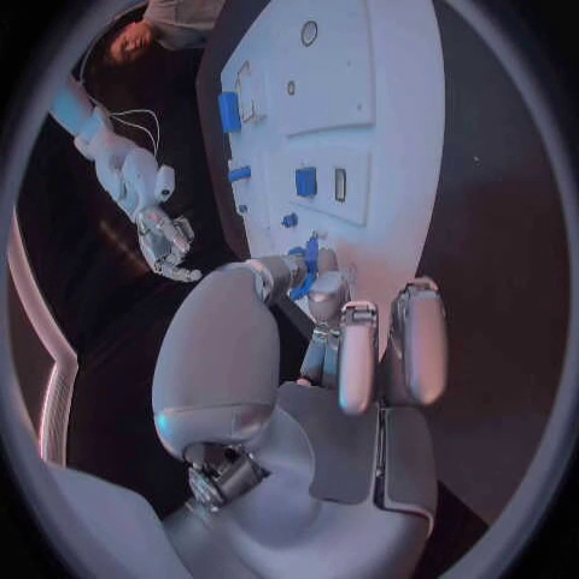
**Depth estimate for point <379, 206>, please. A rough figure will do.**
11 centimetres

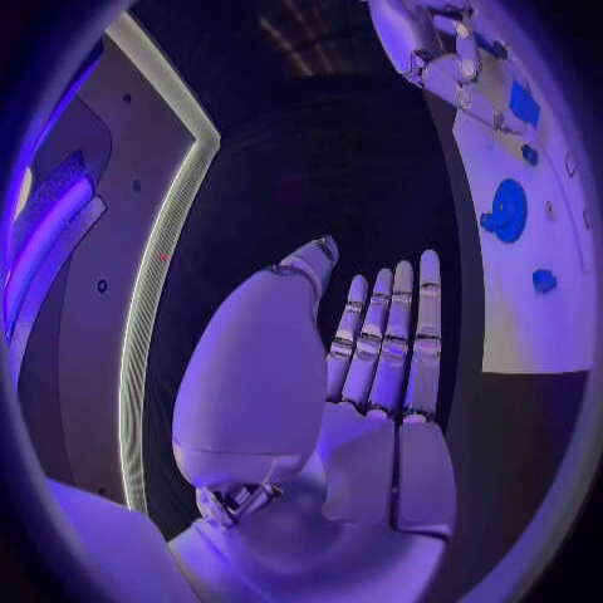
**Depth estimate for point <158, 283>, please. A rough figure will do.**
71 centimetres

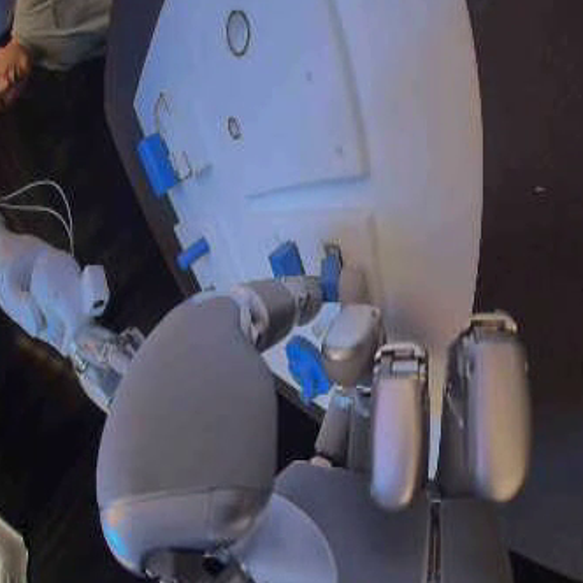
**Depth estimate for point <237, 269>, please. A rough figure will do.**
26 centimetres

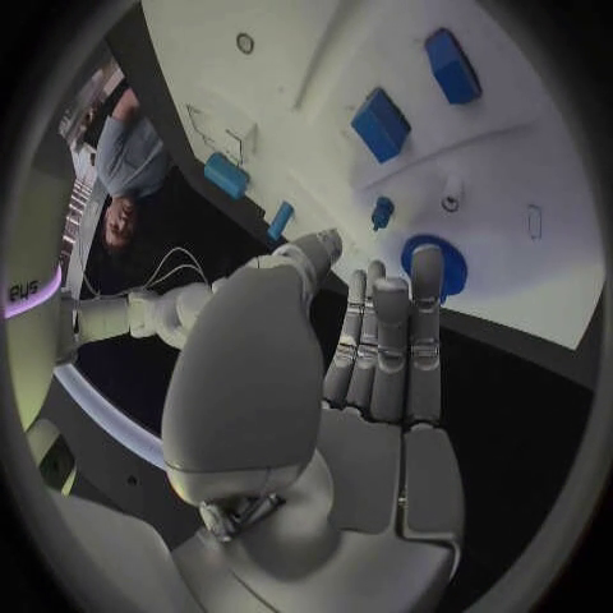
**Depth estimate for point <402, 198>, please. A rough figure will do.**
10 centimetres

